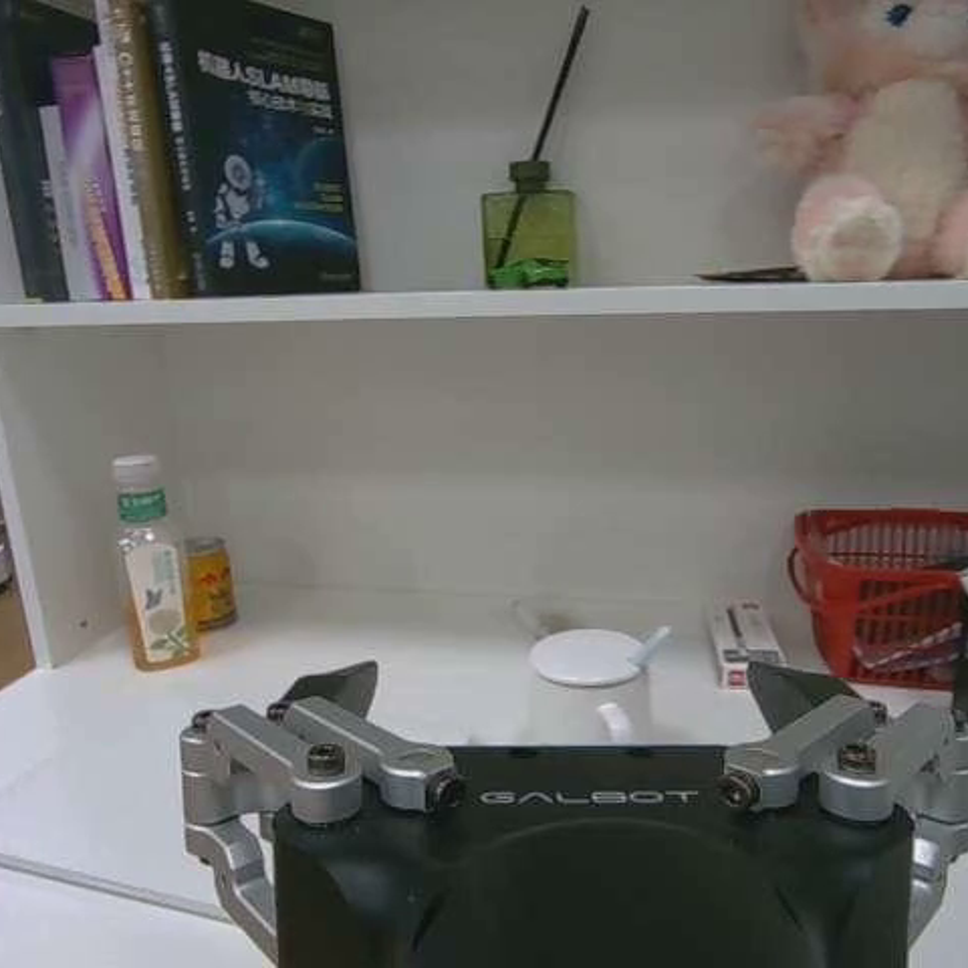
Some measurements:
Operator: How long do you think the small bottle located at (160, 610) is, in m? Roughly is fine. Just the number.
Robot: 0.20
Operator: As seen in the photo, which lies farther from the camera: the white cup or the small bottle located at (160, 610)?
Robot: small bottle
